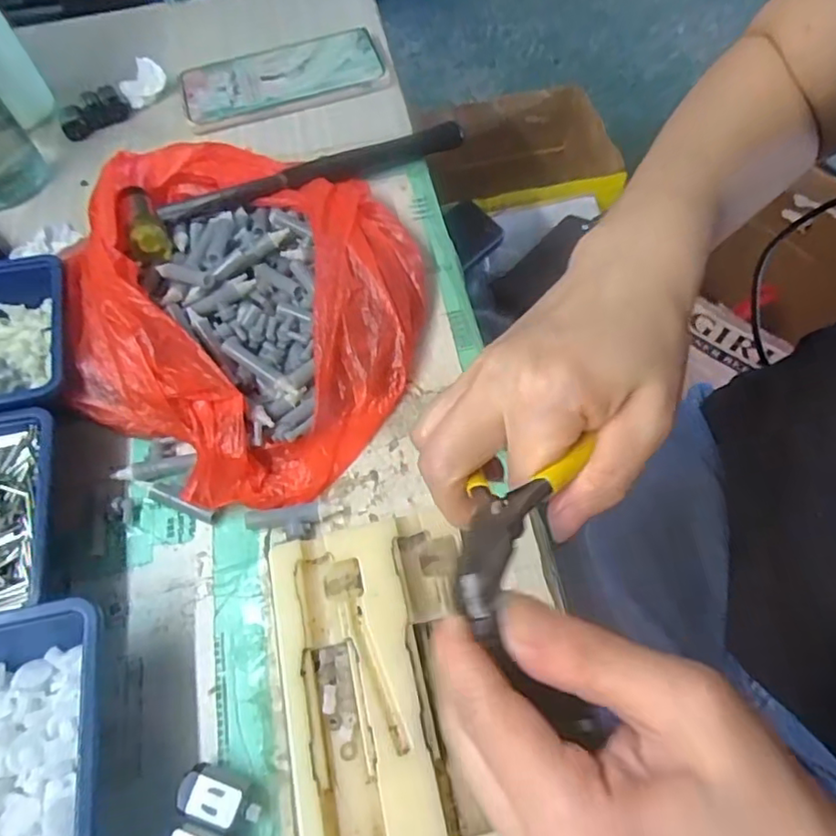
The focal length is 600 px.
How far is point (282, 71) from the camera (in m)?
0.469
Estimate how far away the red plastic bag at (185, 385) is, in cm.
35.7
